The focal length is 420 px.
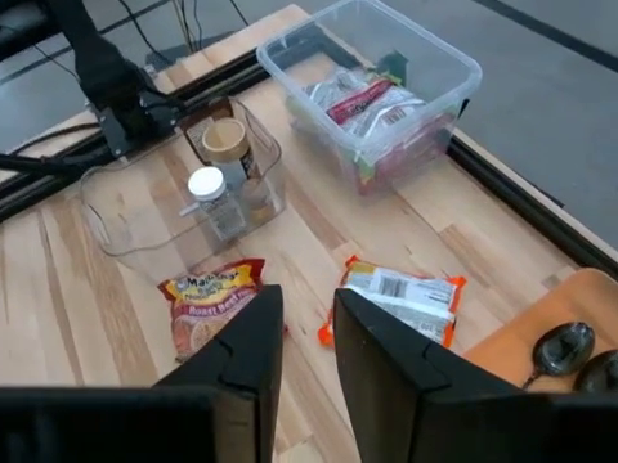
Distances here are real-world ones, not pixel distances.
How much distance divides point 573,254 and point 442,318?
183 mm

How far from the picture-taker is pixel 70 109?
220.9 cm

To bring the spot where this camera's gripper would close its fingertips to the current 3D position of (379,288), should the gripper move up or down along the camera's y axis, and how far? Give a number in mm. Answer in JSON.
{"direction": "down", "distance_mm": 48}

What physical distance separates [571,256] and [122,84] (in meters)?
0.66

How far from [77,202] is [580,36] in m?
2.26

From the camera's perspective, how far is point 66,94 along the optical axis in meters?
2.31

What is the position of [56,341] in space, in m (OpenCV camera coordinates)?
(-0.348, 0.151, 0.542)

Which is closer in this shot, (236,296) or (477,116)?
(236,296)

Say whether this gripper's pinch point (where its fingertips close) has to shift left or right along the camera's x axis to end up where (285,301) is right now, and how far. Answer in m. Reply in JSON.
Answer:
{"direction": "left", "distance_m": 0.032}

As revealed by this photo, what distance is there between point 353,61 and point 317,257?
1.223ft

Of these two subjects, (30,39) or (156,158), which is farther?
(30,39)

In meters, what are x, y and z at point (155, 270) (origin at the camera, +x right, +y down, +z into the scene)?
(-0.205, 0.052, 0.540)

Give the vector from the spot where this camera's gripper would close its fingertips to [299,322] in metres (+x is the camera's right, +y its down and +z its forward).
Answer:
(-0.014, 0.093, 0.406)

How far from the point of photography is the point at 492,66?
199.4 cm

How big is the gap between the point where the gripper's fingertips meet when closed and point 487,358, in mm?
385

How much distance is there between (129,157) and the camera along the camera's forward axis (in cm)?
70.3

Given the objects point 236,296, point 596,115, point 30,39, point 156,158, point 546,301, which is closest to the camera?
point 546,301

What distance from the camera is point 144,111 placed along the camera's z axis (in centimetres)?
69.4

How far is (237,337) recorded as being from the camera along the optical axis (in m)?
0.07

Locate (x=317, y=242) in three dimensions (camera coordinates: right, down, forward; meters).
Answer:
(0.010, 0.015, 0.575)

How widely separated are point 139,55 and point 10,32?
5.259 ft

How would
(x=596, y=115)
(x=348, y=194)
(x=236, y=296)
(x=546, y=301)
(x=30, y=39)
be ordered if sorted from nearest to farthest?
(x=546, y=301), (x=236, y=296), (x=348, y=194), (x=30, y=39), (x=596, y=115)

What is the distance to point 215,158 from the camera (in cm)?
54.1

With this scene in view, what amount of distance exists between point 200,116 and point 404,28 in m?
0.30

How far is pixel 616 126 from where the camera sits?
1713 millimetres

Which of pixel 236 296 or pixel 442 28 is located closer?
pixel 236 296

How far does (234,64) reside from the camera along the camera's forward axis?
78.3 centimetres
